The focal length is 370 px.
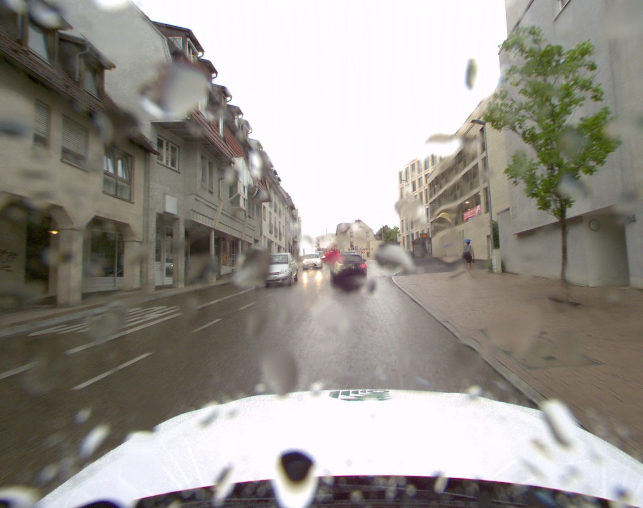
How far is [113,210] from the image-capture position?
14846 millimetres

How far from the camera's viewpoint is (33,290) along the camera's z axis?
15.0 meters

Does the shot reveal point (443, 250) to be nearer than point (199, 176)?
No

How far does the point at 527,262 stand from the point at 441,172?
3509 centimetres

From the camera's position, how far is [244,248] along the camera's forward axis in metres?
34.5

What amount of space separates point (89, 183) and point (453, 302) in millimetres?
12656

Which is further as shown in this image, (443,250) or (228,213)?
(443,250)

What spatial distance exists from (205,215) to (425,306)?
1506 centimetres

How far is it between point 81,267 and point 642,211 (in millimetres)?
16945

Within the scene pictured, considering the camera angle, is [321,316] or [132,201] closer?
[321,316]

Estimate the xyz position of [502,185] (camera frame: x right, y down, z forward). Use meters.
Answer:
(15.44, -5.70, 30.33)

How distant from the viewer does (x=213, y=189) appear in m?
21.9

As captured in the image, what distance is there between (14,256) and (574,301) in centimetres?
1785

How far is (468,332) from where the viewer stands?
6429 mm

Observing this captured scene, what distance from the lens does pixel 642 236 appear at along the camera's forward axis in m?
9.22

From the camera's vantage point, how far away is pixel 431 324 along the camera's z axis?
7.58m

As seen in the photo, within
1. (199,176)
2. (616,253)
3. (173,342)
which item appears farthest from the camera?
(199,176)

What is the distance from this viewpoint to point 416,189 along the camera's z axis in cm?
7735

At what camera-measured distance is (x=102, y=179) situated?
1427 cm

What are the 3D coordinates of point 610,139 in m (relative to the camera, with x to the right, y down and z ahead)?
(6.37, -2.49, 7.65)

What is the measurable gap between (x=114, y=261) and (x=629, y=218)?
23.4 meters

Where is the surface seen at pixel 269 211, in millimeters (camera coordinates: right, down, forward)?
(-5070, -4252, 38555)

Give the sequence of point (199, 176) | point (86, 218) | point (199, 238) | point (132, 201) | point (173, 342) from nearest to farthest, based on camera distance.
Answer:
point (173, 342), point (86, 218), point (132, 201), point (199, 176), point (199, 238)
